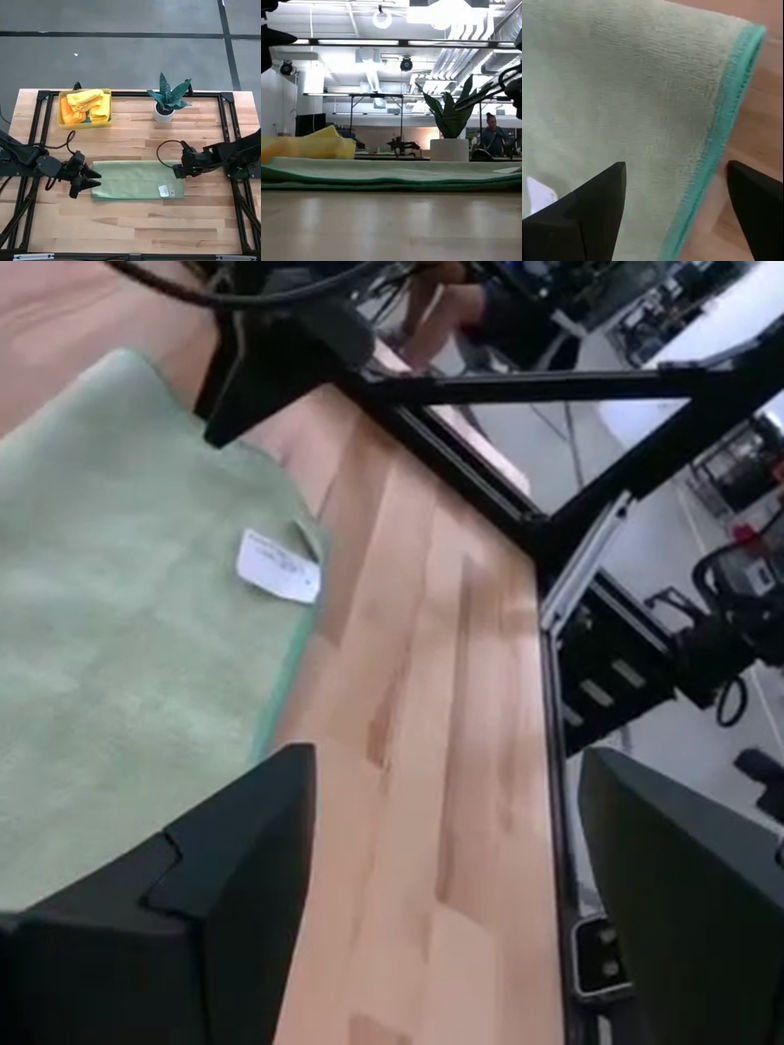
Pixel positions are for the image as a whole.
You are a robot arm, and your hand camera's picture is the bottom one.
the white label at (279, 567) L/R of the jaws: left
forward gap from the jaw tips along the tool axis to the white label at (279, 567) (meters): 0.32
